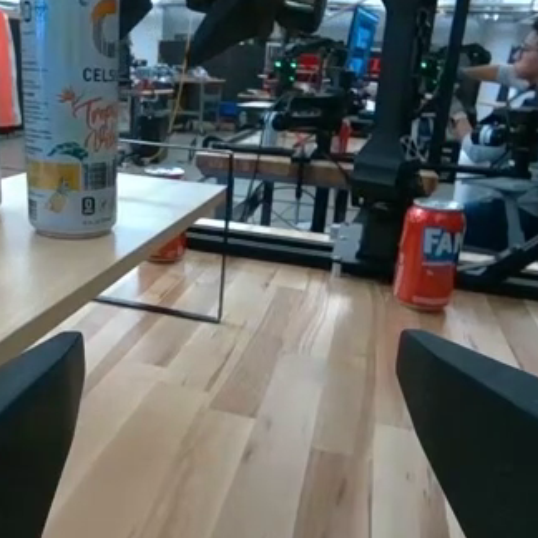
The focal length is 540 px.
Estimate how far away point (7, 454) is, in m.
0.073
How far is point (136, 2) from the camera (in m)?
0.368
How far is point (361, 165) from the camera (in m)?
0.688
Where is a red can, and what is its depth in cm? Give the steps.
Pixel: (432, 236)
Edges: (418, 309), (439, 201)
Size in pixels = sqrt((439 - 418)^2 + (309 - 201)^2) = 110 px
Physical size: about 12.8 cm
Depth = focal length * physical size / size in pixels = 540 * 12.8 / 110 = 62.8 cm
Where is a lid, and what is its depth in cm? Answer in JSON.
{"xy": [432, 203], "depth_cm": 62.9}
